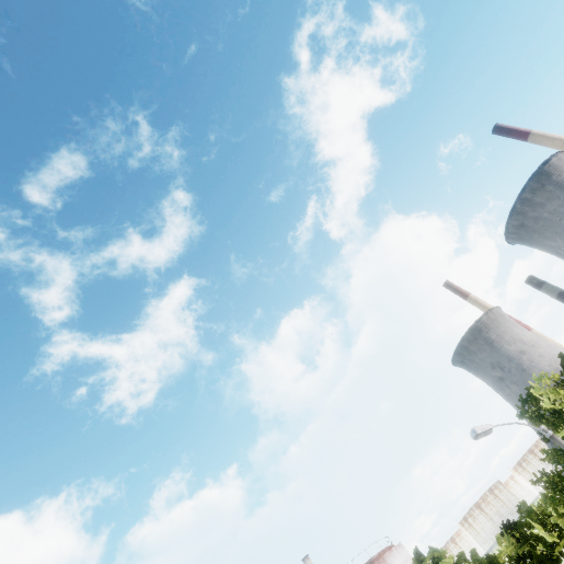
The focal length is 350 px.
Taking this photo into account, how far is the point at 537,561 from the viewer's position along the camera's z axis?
22.2 m

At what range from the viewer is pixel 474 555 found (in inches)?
1519

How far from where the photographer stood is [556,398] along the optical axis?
16.4m

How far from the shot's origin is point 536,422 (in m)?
18.0

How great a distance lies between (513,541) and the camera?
24754mm

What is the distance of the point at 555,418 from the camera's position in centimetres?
1684

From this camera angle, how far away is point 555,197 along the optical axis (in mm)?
77504
